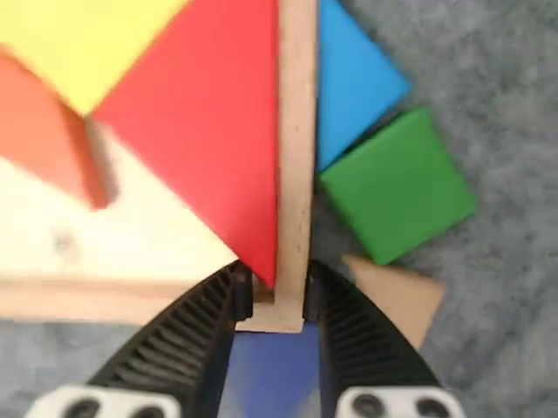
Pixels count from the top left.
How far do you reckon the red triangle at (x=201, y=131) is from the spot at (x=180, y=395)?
6.9cm
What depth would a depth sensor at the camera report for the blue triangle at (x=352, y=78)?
11.1cm
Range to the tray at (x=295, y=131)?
11.5cm
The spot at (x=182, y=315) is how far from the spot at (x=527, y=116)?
11.5cm
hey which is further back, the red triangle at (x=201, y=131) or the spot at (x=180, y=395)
The red triangle at (x=201, y=131)
